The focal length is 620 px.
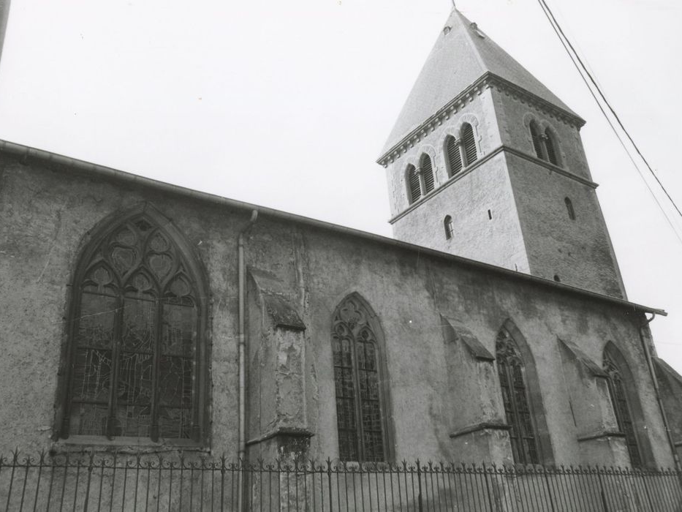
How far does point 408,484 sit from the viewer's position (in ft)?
35.0

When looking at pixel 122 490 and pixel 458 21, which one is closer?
pixel 122 490

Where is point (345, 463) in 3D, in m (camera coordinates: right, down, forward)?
(0.07, 3.23, 9.69)

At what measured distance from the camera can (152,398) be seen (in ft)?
29.4

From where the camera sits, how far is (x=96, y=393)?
857 centimetres

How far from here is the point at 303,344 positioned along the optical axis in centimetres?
965

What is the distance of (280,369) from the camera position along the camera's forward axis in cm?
916

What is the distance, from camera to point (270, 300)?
999cm

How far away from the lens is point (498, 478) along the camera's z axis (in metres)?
10.9

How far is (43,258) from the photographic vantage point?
8.74m

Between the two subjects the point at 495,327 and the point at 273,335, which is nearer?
the point at 273,335

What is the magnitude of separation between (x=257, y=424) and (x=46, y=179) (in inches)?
191

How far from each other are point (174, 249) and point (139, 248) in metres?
0.57

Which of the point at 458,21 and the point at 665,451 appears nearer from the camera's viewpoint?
the point at 665,451

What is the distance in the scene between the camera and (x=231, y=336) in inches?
392

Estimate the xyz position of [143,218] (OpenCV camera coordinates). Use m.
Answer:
(-3.19, -0.61, 10.01)

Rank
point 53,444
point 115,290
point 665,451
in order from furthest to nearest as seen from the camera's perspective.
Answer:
point 665,451
point 115,290
point 53,444

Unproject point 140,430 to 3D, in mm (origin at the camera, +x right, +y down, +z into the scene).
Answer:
(-2823, 2457, 8717)

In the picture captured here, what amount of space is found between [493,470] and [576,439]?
4.11 m

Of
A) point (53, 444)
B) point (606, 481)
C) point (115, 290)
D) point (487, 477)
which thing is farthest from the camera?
point (606, 481)

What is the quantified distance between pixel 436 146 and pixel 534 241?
21.3 ft

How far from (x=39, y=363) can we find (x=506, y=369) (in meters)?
9.42

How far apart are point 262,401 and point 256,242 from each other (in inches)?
117
